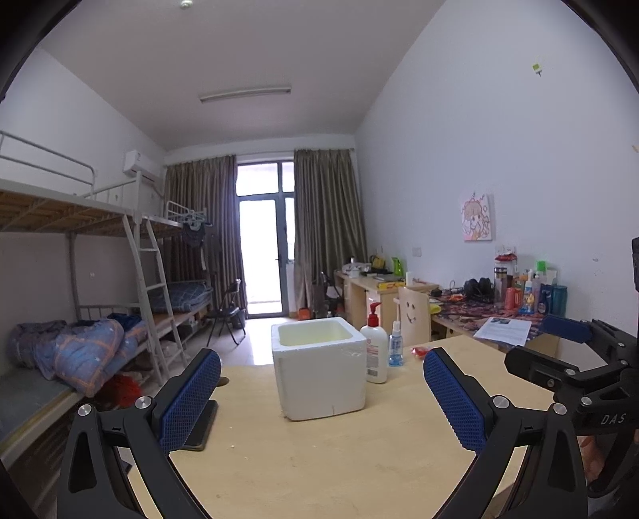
Prompt: Give an estimate of the distance between the wooden table at column 319, row 459 and the spot at pixel column 256, row 244. Roughly is fine.
Response: 13 feet

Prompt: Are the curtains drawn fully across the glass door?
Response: No, they're open.

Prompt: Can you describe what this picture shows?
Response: A dorm-like room with metal bunk beds on the left, desks along the right wall, curtains around a bright glass door at the back, and a pale table in front holding a white box and bottles, seen past black gripper jaws with blue pads.

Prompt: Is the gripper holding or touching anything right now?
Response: No, the gripper's jaws are open and nothing is between them.

